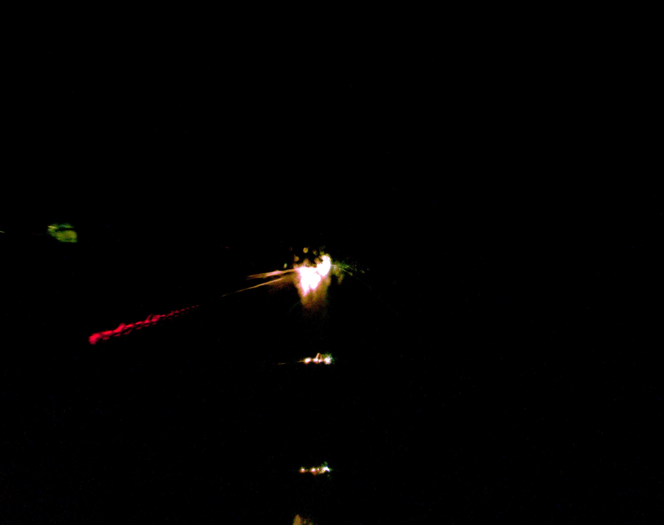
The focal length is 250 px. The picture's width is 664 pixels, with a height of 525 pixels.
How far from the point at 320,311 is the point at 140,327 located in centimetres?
540

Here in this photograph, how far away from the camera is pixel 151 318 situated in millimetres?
3052

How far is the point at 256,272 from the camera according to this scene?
19.9m

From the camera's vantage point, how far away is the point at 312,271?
110 feet

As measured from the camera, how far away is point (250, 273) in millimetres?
18428

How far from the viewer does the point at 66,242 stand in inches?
258

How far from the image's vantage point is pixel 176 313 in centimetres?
347

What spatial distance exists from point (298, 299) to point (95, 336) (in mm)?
7966

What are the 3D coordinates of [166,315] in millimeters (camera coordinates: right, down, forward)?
(-2254, 710, 3287)

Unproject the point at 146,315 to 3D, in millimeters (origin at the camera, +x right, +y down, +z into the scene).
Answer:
(-2309, 656, 3019)

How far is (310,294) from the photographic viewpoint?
11912 mm

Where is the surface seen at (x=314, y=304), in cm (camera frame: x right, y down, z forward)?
(-80, 157, 898)

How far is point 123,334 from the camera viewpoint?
263 centimetres

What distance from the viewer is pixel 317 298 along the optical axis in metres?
10.7
